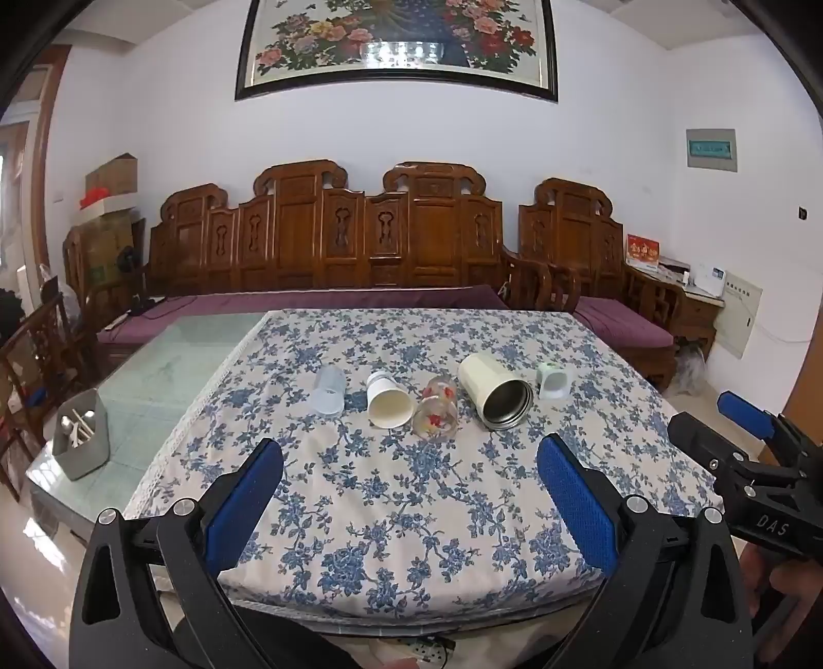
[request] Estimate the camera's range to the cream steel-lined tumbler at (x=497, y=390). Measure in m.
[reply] 0.481 m
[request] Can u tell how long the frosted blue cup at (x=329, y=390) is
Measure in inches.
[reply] 3.5 in
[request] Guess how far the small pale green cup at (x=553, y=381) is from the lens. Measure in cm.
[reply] 54.1 cm
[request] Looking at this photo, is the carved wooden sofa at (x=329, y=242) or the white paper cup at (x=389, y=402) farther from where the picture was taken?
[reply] The carved wooden sofa
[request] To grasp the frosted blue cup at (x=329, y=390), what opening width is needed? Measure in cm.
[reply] 5.0 cm
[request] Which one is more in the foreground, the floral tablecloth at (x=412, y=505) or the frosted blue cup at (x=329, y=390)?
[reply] The floral tablecloth
